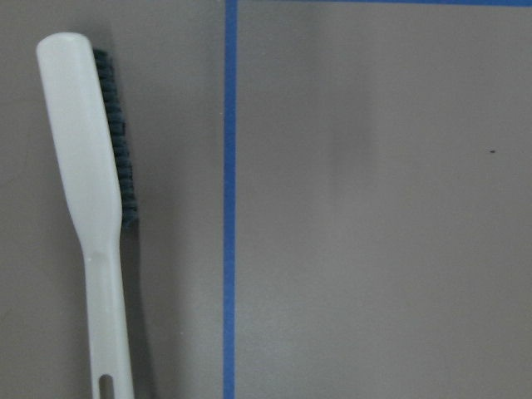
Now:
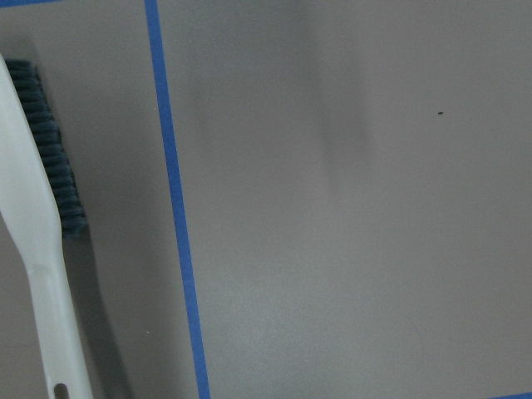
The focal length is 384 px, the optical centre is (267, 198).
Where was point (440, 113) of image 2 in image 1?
[491, 154]
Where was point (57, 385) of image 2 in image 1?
[103, 376]
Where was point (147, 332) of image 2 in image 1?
[181, 333]
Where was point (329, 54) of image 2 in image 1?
[394, 84]
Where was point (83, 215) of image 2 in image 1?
[135, 209]
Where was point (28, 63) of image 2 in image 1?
[106, 54]
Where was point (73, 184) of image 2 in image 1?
[131, 177]
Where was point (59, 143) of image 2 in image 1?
[123, 135]
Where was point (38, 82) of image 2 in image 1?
[111, 73]
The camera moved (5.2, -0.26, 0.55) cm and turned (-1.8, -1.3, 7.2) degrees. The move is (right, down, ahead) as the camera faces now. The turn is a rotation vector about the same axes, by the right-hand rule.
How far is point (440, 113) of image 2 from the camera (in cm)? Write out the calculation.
In image 1: (491, 154)
Lens distortion: small
Corrected for the turn = (491, 154) rotated by (1.8, 1.3, -7.2) degrees = (496, 112)
Disparity in x = 496 - 440 = 56 px
Pixels from centre = 496 - 267 = 229 px
Depth = (focal length * move right - pixels from centre * move ahead) / disparity = (384 * 5.2 - 229 * 0.55) / 56 = (1996.8 - 125.95) / 56 = 1870.85 / 56 = 33.4 cm
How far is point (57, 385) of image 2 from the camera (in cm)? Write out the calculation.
In image 1: (103, 376)
Lens distortion: small
Corrected for the turn = (103, 376) rotated by (1.8, 1.3, -7.2) degrees = (138, 378)
Disparity in x = 138 - 57 = 81 px
Pixels from centre = 138 - 267 = -129 px
Depth = (focal length * move right - pixels from centre * move ahead) / disparity = (384 * 5.2 - (-129) * 0.55) / 81 = (1996.8 - (-70.95)) / 81 = 2067.75 / 81 = 25.5 cm
